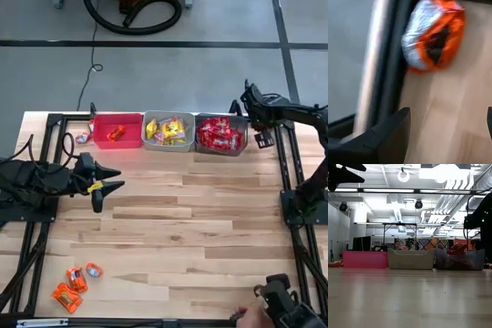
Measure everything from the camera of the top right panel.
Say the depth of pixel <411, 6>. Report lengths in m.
0.121m

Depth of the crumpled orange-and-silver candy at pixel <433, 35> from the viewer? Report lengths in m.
0.113m

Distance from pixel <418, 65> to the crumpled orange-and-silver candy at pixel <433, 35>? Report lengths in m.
0.024m

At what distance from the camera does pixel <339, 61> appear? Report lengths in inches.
51.1in

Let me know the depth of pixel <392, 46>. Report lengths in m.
0.128m

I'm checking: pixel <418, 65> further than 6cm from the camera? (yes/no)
yes

